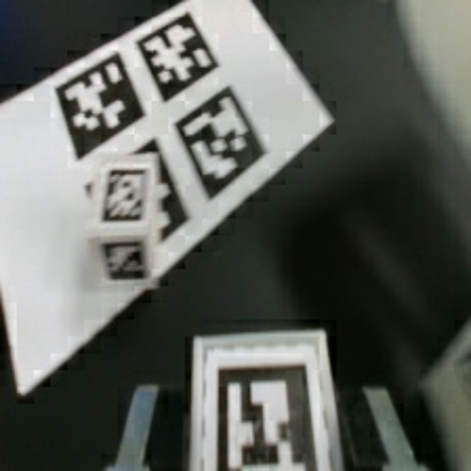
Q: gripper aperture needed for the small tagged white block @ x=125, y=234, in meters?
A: 0.030 meters.
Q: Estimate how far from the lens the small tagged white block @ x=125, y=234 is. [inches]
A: 6.4 inches.
